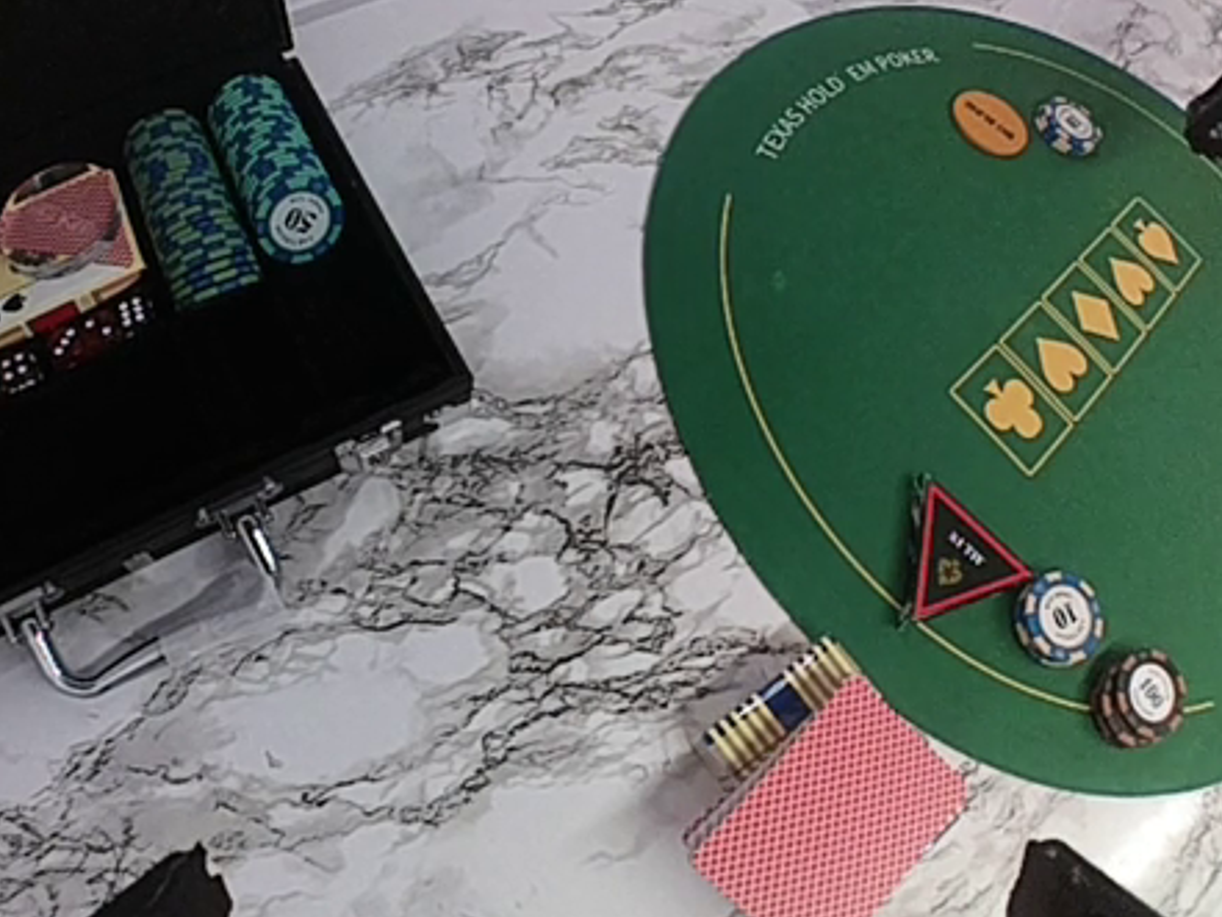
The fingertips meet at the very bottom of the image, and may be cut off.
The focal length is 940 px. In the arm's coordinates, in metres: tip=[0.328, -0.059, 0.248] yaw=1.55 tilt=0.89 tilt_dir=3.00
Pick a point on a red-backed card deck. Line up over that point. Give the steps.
Red-backed card deck: at (821, 838)
Going straight down, the gripper lands at: (523, 869)
Offset right in the picture: about 0.099 m
Offset up in the picture: about 0.008 m
Picture right, in the arm's axes = (cos(yaw), sin(yaw)) = (cos(1.55), sin(1.55)) = (0.021, 1.000)
Picture up, in the arm's axes = (-sin(yaw), cos(yaw)) = (-1.000, 0.021)
Move = offset right * picture right + offset up * picture up = 0.099 * (0.021, 1.000) + 0.008 * (-1.000, 0.021) = (-0.006, 0.099) m
New position = tip + move = (0.328, -0.059) + (-0.006, 0.099) = (0.322, 0.040) m
Distance to move = sqrt((-0.006)^2 + 0.099^2) = 0.099 m
Already lined up (within 0.02 m)? 0.099 >= 0.02, so no
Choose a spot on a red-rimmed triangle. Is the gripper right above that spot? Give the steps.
Red-rimmed triangle: at (968, 563)
Going straight down, the gripper lands at: (523, 869)
Offset right in the picture: about 0.183 m
Offset up in the picture: about 0.116 m
Picture right, in the arm's axes = (cos(yaw), sin(yaw)) = (cos(1.55), sin(1.55)) = (0.021, 1.000)
Picture up, in the arm's axes = (-sin(yaw), cos(yaw)) = (-1.000, 0.021)
Move = offset right * picture right + offset up * picture up = 0.183 * (0.021, 1.000) + 0.116 * (-1.000, 0.021) = (-0.112, 0.185) m
New position = tip + move = (0.328, -0.059) + (-0.112, 0.185) = (0.216, 0.126) m
Distance to move = sqrt((-0.112)^2 + 0.185^2) = 0.216 m
Lined up (within 0.02 m)? 0.216 >= 0.02, so no
